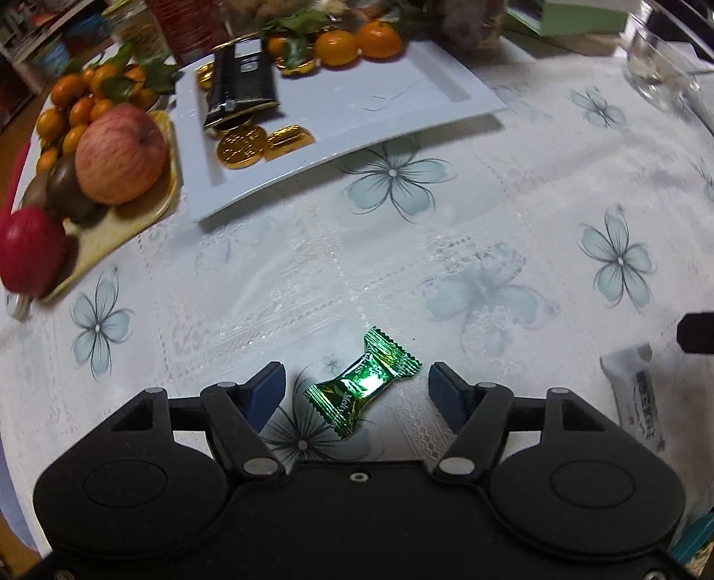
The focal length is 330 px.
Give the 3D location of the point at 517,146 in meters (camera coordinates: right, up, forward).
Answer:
(0.125, 0.116, 0.228)

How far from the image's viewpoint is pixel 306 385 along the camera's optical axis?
0.600 ft

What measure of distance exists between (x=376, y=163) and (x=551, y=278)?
0.14 metres

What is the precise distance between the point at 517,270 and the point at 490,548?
187mm

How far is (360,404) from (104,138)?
257 millimetres

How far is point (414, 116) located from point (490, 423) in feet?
0.69

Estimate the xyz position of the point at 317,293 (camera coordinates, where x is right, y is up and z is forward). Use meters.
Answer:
(-0.026, -0.002, 0.199)

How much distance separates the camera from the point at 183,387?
0.605 ft

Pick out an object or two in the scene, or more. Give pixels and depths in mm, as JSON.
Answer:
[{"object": "table", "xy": [313, 277], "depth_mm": 202}, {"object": "green candy", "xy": [364, 384], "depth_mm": 167}, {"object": "white tray", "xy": [339, 112], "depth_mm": 240}]

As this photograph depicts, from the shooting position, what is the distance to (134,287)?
0.675 feet

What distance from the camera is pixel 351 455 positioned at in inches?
6.67

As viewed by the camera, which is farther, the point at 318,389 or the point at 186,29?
the point at 186,29

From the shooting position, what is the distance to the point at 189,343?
193 mm

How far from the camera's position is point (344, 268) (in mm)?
202

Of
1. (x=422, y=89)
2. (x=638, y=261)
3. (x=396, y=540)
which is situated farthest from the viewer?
(x=422, y=89)

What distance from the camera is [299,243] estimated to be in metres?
0.21

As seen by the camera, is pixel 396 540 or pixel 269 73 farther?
pixel 269 73

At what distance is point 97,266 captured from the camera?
213 millimetres
